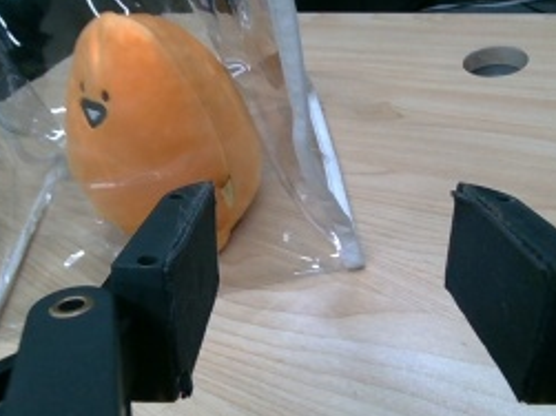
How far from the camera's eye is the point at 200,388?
0.246 meters

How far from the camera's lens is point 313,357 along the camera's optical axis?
0.242 m

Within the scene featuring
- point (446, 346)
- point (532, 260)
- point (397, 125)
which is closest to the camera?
point (532, 260)

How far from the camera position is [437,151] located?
326 mm

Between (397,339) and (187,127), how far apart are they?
15.1 centimetres

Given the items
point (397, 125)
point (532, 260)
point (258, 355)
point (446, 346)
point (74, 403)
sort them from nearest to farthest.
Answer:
1. point (74, 403)
2. point (532, 260)
3. point (446, 346)
4. point (258, 355)
5. point (397, 125)

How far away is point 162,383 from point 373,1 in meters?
1.668

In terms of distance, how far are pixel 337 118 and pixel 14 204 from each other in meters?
0.286

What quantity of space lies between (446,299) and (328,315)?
0.061 metres

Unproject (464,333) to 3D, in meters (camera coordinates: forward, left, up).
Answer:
(0.229, -0.090, -0.060)

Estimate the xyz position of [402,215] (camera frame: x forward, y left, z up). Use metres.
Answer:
(0.293, -0.076, -0.005)

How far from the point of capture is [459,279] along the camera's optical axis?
0.102 metres

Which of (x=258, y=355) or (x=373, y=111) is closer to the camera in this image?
(x=258, y=355)

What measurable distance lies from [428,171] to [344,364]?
14.5cm

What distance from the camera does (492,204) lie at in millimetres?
91

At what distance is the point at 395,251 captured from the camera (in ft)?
0.902

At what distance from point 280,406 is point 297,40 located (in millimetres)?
165

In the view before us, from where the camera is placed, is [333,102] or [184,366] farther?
[333,102]

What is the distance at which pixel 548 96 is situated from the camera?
33.7 centimetres

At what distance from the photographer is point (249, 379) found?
9.55 inches

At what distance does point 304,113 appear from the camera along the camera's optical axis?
211 millimetres

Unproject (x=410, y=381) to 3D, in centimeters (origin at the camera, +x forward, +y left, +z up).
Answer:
(21.9, -6.1, -8.0)

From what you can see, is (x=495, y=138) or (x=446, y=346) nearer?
(x=446, y=346)
